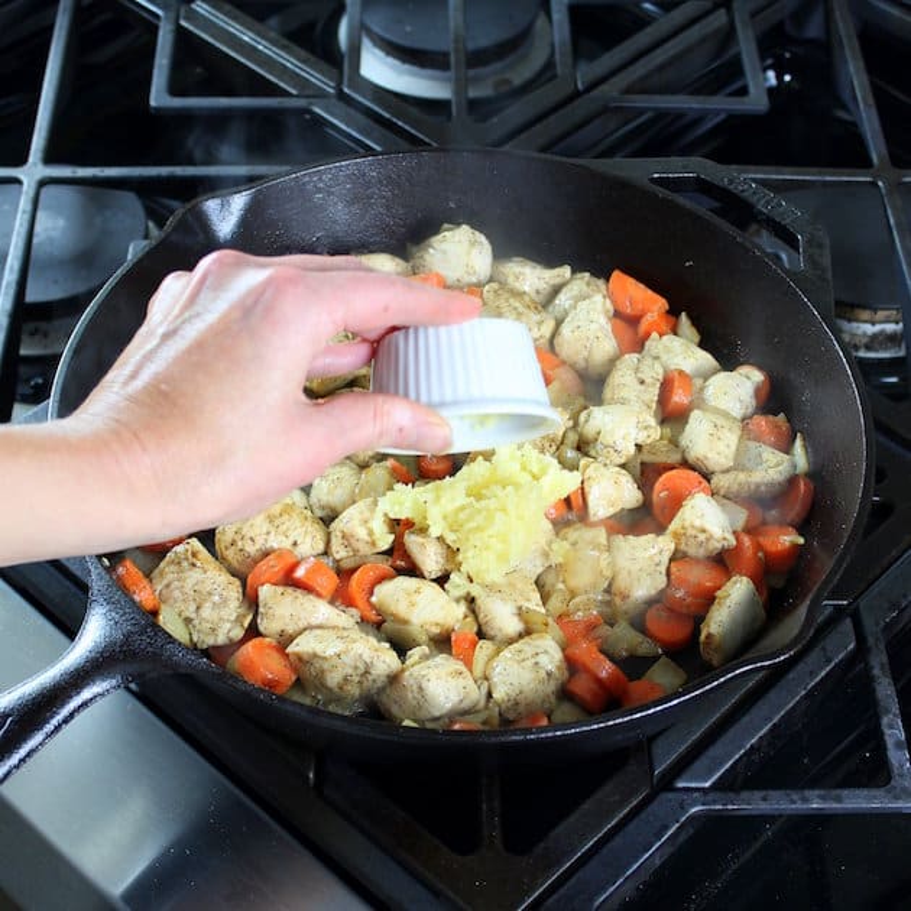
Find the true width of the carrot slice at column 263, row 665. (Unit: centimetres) 2.4 centimetres
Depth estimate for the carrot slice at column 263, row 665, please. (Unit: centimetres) 60.7 centimetres
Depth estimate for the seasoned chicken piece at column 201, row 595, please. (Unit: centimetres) 61.7 centimetres
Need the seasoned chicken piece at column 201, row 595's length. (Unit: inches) 1.7 inches
